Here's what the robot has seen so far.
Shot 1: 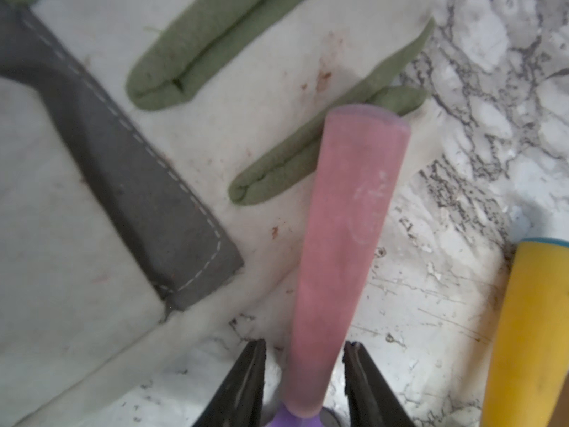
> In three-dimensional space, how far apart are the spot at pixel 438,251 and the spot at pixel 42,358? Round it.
16 cm
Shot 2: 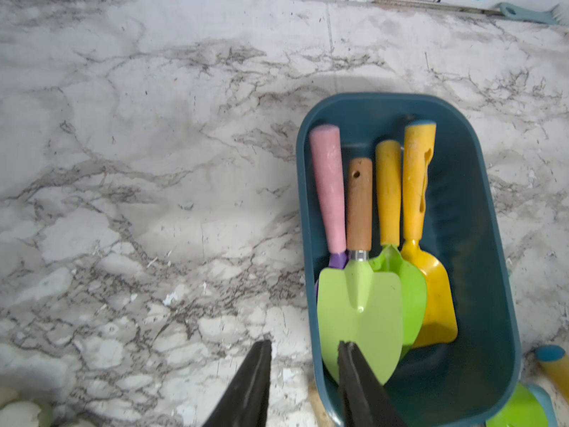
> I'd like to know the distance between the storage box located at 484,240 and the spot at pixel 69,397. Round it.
37 cm
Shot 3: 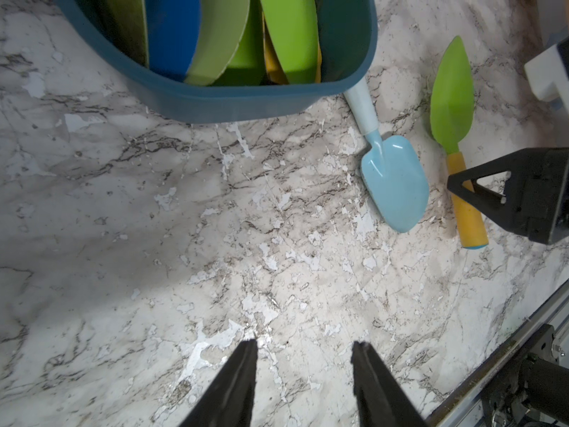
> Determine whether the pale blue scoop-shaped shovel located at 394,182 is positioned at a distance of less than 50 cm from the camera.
yep
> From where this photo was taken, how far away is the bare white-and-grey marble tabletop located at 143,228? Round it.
16 cm
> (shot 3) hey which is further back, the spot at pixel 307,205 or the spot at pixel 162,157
the spot at pixel 307,205
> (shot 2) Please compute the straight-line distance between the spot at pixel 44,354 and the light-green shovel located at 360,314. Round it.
26 cm
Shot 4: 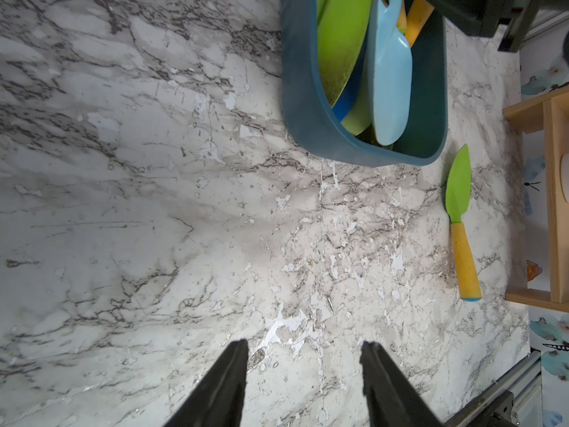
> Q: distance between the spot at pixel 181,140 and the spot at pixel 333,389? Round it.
25 cm
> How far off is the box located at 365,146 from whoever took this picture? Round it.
17 cm
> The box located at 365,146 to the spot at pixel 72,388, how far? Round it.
22 cm
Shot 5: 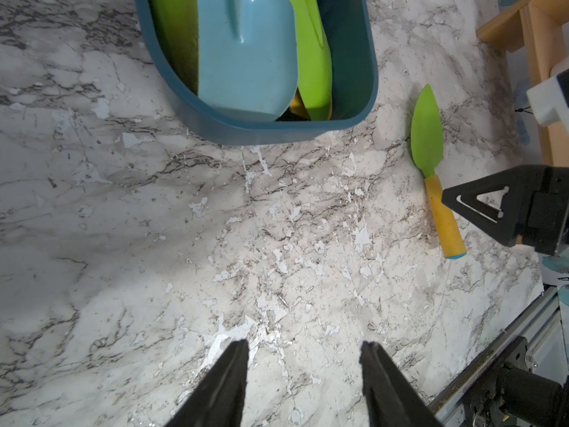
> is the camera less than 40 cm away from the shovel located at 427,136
yep
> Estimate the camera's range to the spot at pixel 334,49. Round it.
22 cm
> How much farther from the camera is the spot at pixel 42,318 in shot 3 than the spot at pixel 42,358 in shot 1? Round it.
5 cm
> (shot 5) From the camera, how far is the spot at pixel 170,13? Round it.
13 cm
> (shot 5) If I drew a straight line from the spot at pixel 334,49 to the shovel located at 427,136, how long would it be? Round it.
18 cm
